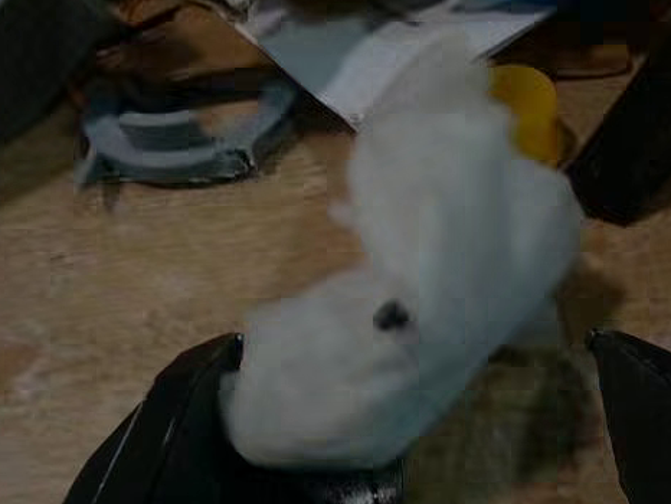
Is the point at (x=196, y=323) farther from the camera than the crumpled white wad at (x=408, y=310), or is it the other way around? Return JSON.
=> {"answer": "point at (x=196, y=323)"}
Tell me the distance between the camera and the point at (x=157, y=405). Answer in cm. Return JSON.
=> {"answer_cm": 8.2}
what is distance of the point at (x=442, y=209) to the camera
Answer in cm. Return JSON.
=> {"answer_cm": 8.6}
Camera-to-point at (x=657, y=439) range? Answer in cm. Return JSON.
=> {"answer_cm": 8.1}
